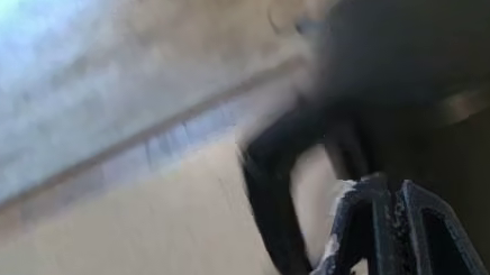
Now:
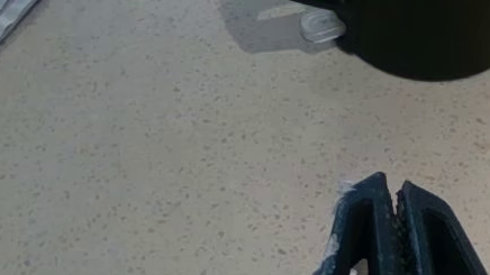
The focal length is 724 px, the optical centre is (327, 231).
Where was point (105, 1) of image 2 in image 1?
out of view
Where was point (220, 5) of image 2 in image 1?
out of view
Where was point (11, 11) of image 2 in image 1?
out of view
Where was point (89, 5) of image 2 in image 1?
out of view
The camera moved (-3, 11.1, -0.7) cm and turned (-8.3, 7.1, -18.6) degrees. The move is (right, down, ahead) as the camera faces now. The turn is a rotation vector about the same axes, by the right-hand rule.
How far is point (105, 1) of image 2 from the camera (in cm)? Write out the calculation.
Same point in image 1: out of view, so can't triangulate
Depth by eye: about 53.4 cm
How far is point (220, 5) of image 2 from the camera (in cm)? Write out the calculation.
Same point in image 1: out of view, so can't triangulate
Depth by eye: about 52.8 cm
